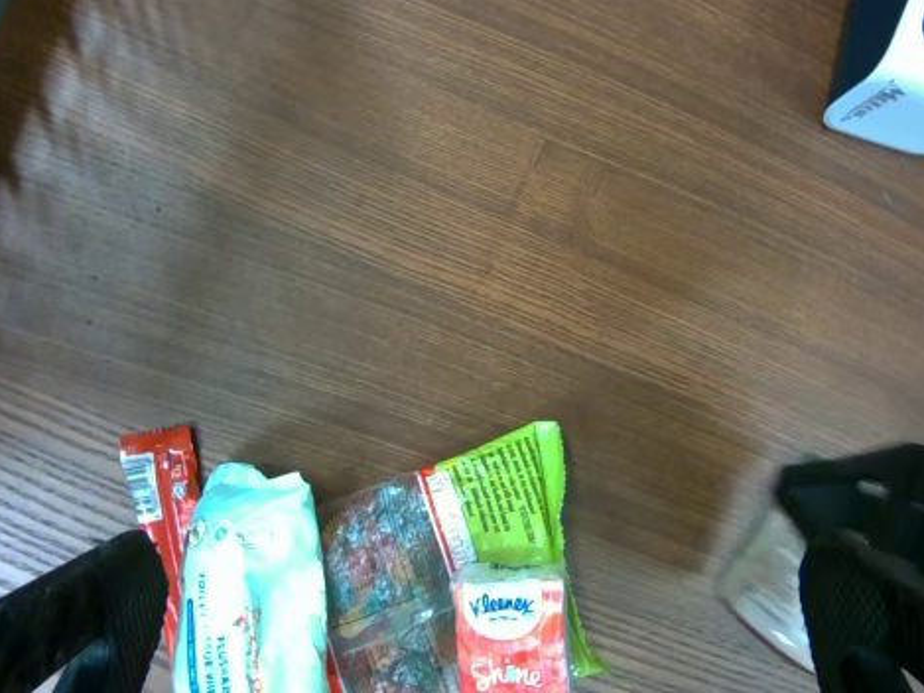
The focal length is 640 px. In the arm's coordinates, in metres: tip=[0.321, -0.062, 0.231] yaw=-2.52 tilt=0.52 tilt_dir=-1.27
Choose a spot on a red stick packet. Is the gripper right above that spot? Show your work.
Red stick packet: pixel (158, 453)
Spot straight below the gripper: (400, 416)
Gap right in the picture ~ -0.117 m
Gap up in the picture ~ -0.018 m
Picture right, in the arm's axes = (cos(yaw), sin(yaw)) = (cos(-2.52), sin(-2.52)) = (-0.813, -0.582)
Picture up, in the arm's axes = (-sin(yaw), cos(yaw)) = (0.582, -0.813)
Move = gap right * picture right + gap up * picture up = -0.117 * (-0.813, -0.582) + (-0.018) * (0.582, -0.813) = (0.085, 0.083) m
Goal = tip + move = (0.321, -0.062) + (0.085, 0.083) = (0.406, 0.021) m
Length of the move = sqrt(0.085**2 + 0.083**2) = 0.119 m
Lined up (within 0.02 m)? 0.119 >= 0.02, so no
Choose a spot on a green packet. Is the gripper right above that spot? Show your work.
Green packet: pixel (495, 487)
Spot straight below the gripper: (400, 416)
Gap right in the picture ~ 0.046 m
Gap up in the picture ~ -0.033 m
Picture right, in the arm's axes = (cos(yaw), sin(yaw)) = (cos(-2.52), sin(-2.52)) = (-0.813, -0.582)
Picture up, in the arm's axes = (-sin(yaw), cos(yaw)) = (0.582, -0.813)
Move = gap right * picture right + gap up * picture up = 0.046 * (-0.813, -0.582) + (-0.033) * (0.582, -0.813) = (-0.057, 0.000) m
Goal = tip + move = (0.321, -0.062) + (-0.057, 0.000) = (0.264, -0.062) m
Length of the move = sqrt((-0.057)**2 + 0.000**2) = 0.057 m
Lined up (within 0.02 m)? 0.057 >= 0.02, so no
